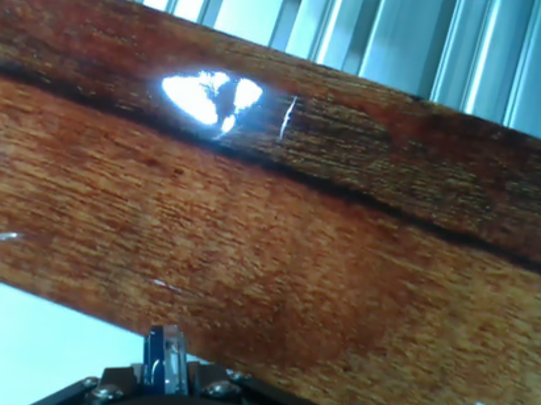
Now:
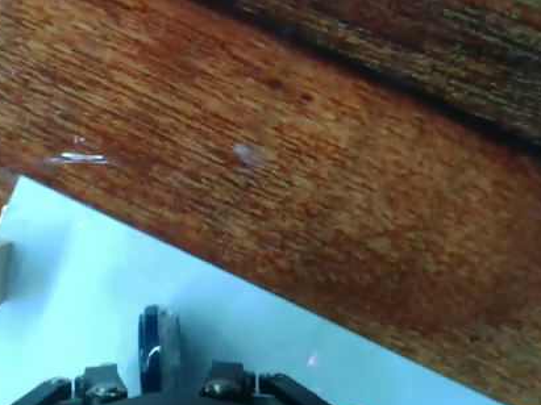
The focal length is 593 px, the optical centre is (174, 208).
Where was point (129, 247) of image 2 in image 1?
[33, 315]
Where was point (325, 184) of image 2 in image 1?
[202, 242]
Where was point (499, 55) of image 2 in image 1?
[323, 129]
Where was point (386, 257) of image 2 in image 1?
[260, 300]
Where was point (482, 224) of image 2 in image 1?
[334, 264]
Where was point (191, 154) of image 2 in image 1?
[86, 225]
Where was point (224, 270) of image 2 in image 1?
[121, 327]
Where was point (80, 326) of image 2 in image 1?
out of view
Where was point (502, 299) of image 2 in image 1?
[363, 328]
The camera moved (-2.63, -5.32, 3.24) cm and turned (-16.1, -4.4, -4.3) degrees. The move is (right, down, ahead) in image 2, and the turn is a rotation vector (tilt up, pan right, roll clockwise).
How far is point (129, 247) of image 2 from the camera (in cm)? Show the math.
Same point in image 1: (33, 315)
Lens distortion: small
Without the rotation = (33, 315) rotated by (16.1, 4.4, 4.3) degrees = (80, 138)
Parallax in y = 138 - 247 = -109 px
Pixels from centre = 138 - 208 = -70 px
Depth = (focal length * move down - pixels from centre * move ahead) / parallax = (593 * (-5.32) - (-70) * 3.24) / (-109) = (-3154.76 - (-226.8)) / (-109) = -2927.96 / (-109) = 26.9 cm
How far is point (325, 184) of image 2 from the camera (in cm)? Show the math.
Same point in image 1: (202, 242)
Lens distortion: small
Without the rotation = (202, 242) rotated by (16.1, 4.4, 4.3) degrees = (253, 77)
Parallax in y = 77 - 184 = -107 px
Pixels from centre = 77 - 208 = -131 px
Depth = (focal length * move down - pixels from centre * move ahead) / parallax = (593 * (-5.32) - (-131) * 3.24) / (-107) = (-3154.76 - (-424.44)) / (-107) = -2730.32 / (-107) = 25.5 cm
